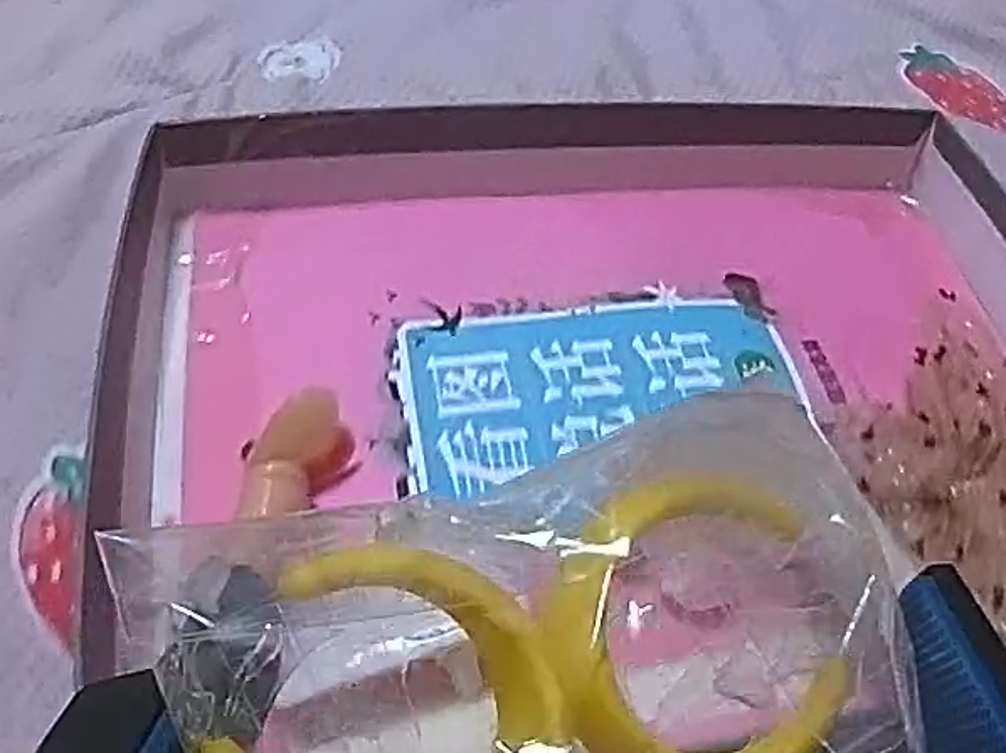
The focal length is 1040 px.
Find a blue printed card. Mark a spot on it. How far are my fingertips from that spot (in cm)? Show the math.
Where the fingertips would meet: pixel (577, 599), depth: about 13.1 cm
Blue printed card: pixel (502, 390), depth: about 31.0 cm
Forward = object depth - fingertip depth = 31.0 - 13.1 = 17.9 cm
Right of the fingertips: about -2.3 cm
Down from the fingertips: about -1.6 cm
Straight-line distance = sqrt(forward^2 + right^2 + down^2) = sqrt(17.9^2 + (-2.3)^2 + (-1.6)^2) = 18.1 cm
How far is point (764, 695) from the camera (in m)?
0.107
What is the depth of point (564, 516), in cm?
11.7
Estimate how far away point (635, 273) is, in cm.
35.6
